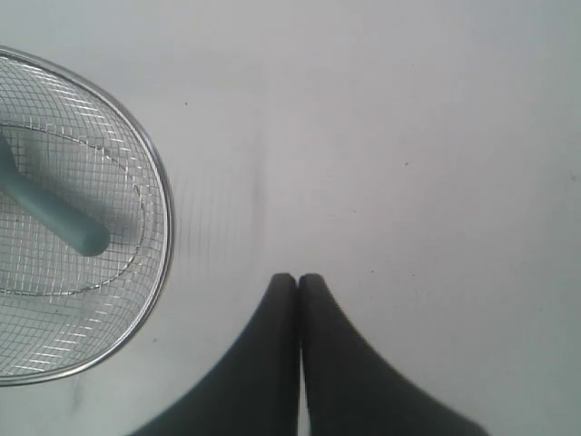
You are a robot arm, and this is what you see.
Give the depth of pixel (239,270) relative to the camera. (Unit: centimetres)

32.2 cm

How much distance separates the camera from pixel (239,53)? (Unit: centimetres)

31.8 cm

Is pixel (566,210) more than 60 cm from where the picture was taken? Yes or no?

no

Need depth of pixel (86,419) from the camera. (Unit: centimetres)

34.2 cm

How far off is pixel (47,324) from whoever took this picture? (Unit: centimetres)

34.3 cm

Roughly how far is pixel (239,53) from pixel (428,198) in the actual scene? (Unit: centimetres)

16.6 cm

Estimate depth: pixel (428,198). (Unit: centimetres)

30.2 cm

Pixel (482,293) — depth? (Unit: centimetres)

29.9 cm

